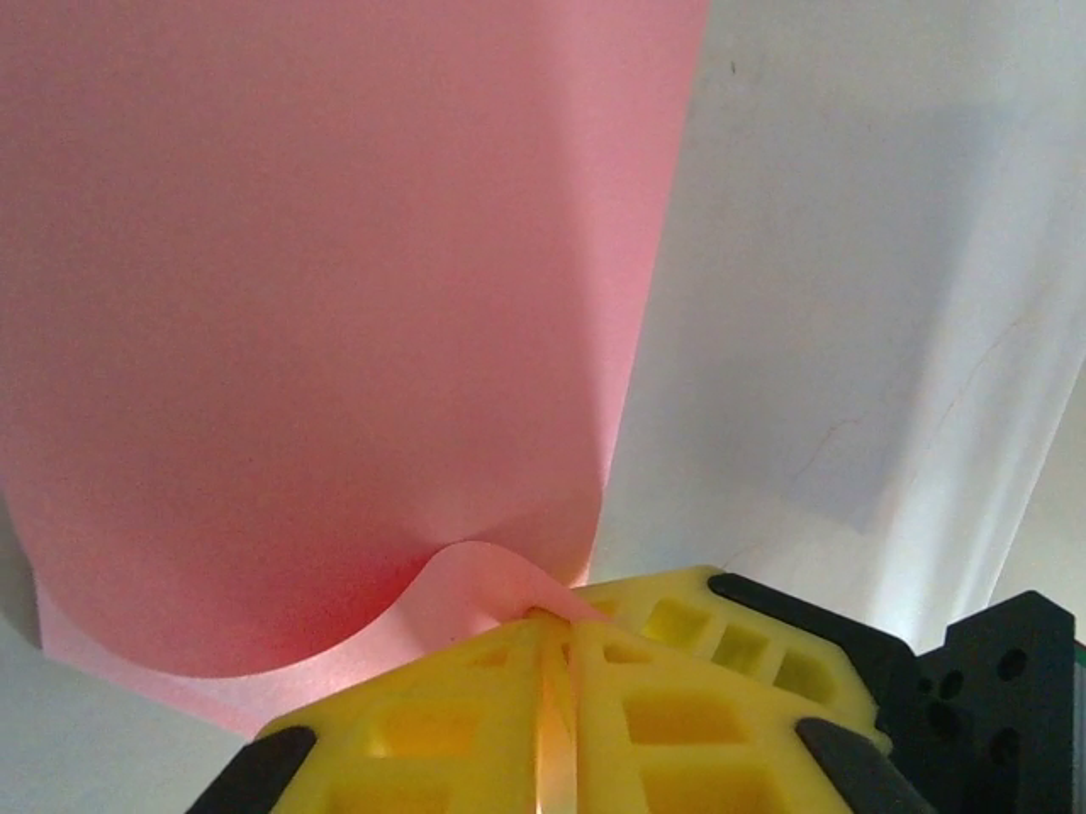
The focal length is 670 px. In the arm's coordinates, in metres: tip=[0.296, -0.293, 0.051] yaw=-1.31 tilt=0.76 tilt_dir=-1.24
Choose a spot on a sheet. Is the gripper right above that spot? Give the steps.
Sheet: at (321, 289)
Where the gripper would land: (423, 556)
Error right in the image ≈ -0.012 m
Error up in the image ≈ 0.049 m
Image right, in the arm's axes = (cos(yaw), sin(yaw)) = (cos(-1.31), sin(-1.31)) = (0.258, -0.966)
Image up, in the arm's axes = (-sin(yaw), cos(yaw)) = (0.966, 0.258)
Move = error right × image right + error up × image up = -0.012 × (0.258, -0.966) + 0.049 × (0.966, 0.258) = (0.044, 0.024) m
Target = tip + move = (0.296, -0.293) + (0.044, 0.024) = (0.340, -0.269) m
Length of the move = √(0.044² + 0.024²) = 0.050 m
Lined up (within 0.02 m)? 0.050 ≥ 0.02, so no
